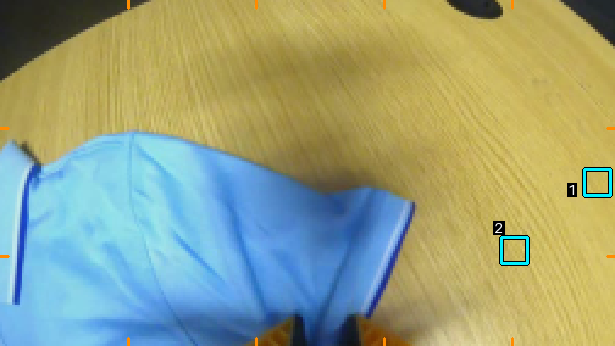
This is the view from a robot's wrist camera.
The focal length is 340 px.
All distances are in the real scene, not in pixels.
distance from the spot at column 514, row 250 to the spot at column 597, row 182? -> around 8.6 cm
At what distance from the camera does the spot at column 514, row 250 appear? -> around 14.0 cm
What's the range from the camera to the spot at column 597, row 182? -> around 15.0 cm
